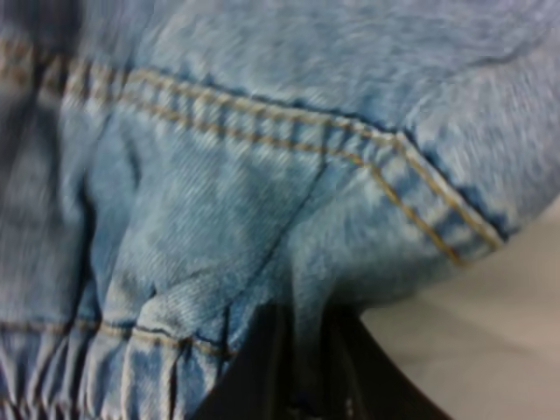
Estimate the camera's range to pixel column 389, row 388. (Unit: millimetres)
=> 85 millimetres
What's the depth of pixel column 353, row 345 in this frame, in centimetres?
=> 10 centimetres
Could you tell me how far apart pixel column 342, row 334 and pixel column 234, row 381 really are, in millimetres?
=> 24 millimetres
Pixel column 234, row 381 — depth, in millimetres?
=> 89 millimetres
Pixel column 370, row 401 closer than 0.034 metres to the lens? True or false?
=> false
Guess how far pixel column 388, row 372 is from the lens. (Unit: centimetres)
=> 9 centimetres
